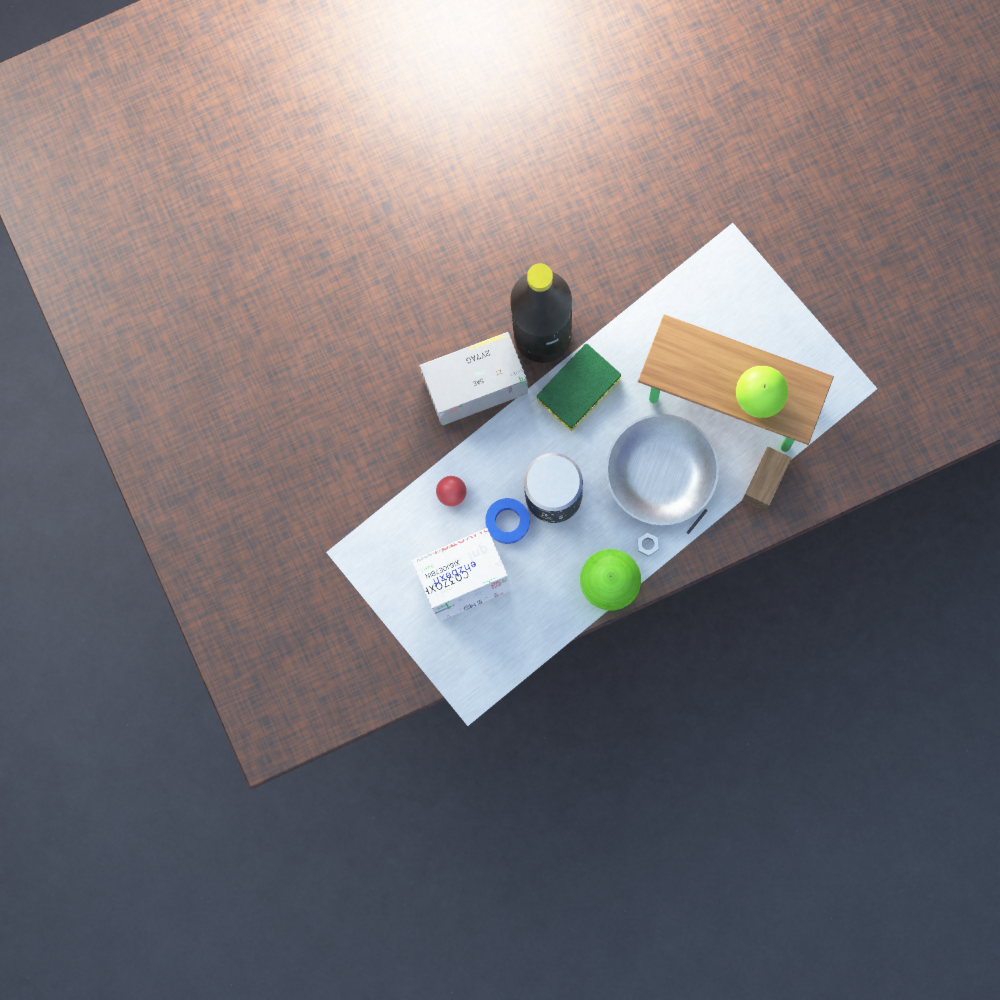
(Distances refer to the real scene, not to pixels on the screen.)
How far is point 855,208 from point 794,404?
324 mm

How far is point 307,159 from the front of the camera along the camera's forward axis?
2.914 m

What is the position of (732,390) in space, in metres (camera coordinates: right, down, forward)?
(0.291, -0.137, 2.731)

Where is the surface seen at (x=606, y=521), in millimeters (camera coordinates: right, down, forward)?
(138, 28, 2825)

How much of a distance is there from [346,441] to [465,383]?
190 millimetres

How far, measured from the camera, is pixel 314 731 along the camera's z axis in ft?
9.169

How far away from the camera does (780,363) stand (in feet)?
8.971

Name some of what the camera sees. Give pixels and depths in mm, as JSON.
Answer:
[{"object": "sponge", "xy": [578, 387], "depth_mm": 2828}, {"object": "box", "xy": [462, 575], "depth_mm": 2658}]

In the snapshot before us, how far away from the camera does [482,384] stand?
9.094 ft

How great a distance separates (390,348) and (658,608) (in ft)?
3.431

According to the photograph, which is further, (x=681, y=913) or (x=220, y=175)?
(x=681, y=913)

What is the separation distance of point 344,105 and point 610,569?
73.1cm

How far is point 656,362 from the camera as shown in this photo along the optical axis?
2.739 metres

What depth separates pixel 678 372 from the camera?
8.978ft

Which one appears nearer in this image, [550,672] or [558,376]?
[558,376]

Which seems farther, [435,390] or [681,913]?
[681,913]

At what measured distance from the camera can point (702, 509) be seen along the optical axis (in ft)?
9.264

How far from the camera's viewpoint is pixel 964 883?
3660 millimetres
